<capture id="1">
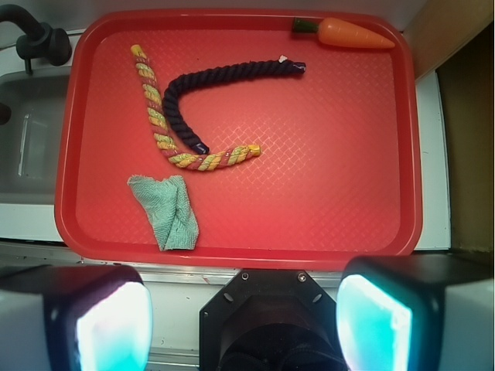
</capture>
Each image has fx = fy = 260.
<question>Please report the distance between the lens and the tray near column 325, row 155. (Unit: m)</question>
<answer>0.277 m</answer>
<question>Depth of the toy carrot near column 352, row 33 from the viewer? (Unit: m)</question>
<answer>0.275 m</answer>
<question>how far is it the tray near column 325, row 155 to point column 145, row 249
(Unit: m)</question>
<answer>0.216 m</answer>
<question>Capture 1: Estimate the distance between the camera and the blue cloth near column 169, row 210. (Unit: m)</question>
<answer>0.259 m</answer>
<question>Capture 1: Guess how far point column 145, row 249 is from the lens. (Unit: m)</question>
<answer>0.263 m</answer>
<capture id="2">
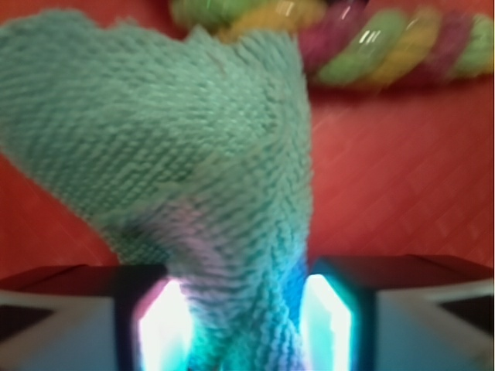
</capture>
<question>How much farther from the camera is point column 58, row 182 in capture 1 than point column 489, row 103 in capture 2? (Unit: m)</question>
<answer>0.190 m</answer>
